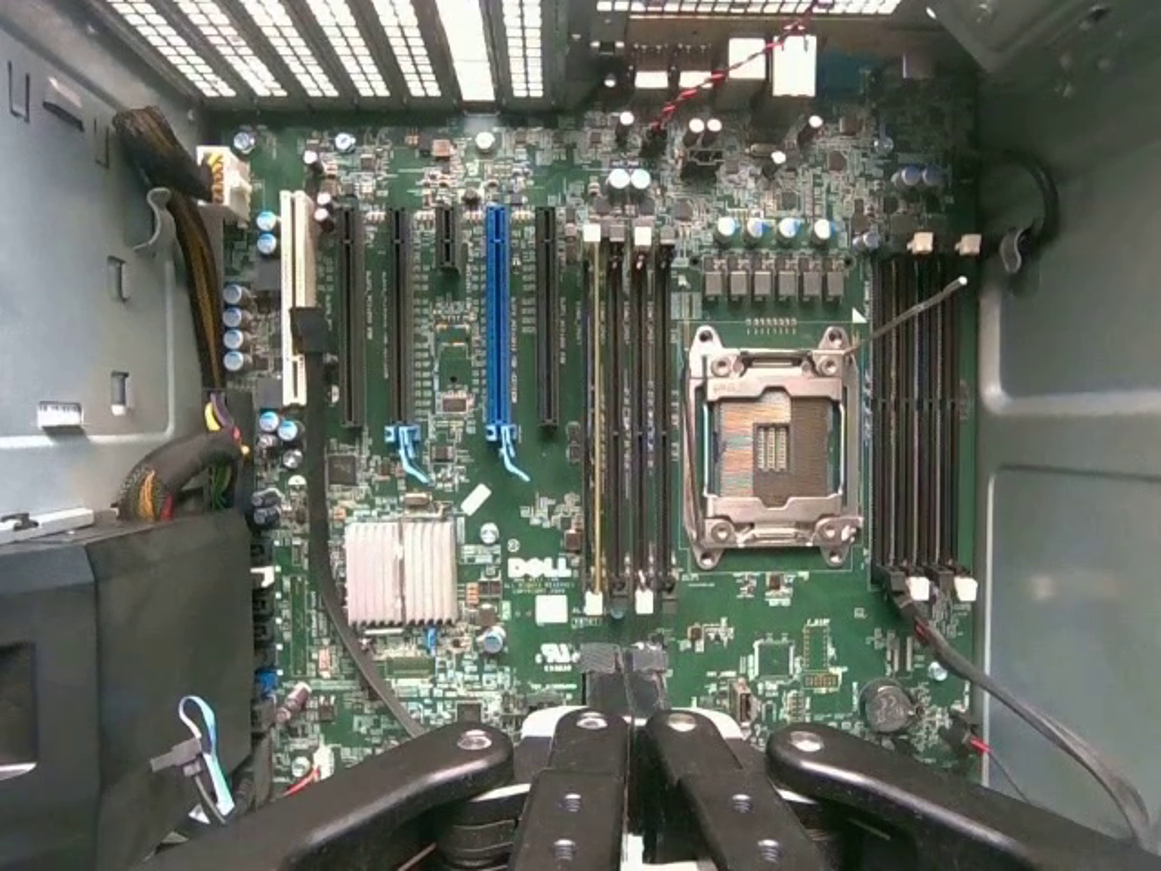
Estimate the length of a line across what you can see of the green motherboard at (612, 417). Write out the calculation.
True size ~ 29.9 cm
Edge pixels: (282, 417), (971, 417)
Apparent size = 971 - 282 = 689 px
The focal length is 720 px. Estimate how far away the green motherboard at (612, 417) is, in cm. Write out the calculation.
Depth = focal length * true size / apparent size = 720 * 29.9 / 689 = 31.2 cm
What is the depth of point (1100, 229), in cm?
25.1
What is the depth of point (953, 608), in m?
0.317
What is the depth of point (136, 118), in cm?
23.2
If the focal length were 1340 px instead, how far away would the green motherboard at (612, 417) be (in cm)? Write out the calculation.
Depth = focal length * true size / apparent size = 1340 * 29.9 / 689 = 58.2 cm
